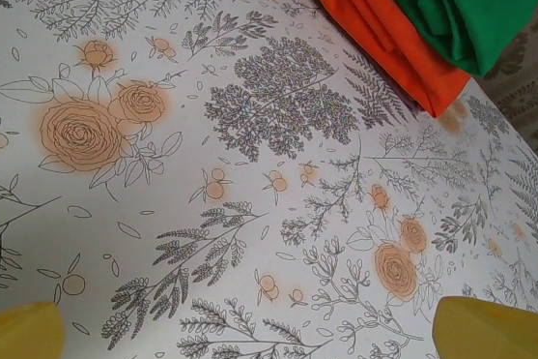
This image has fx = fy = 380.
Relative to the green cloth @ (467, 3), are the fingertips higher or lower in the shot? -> lower
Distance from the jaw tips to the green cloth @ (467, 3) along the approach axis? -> 9.9 inches
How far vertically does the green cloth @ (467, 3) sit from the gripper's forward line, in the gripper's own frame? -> up by 2.7 inches
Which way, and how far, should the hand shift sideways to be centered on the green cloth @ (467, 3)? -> right by 6.8 inches
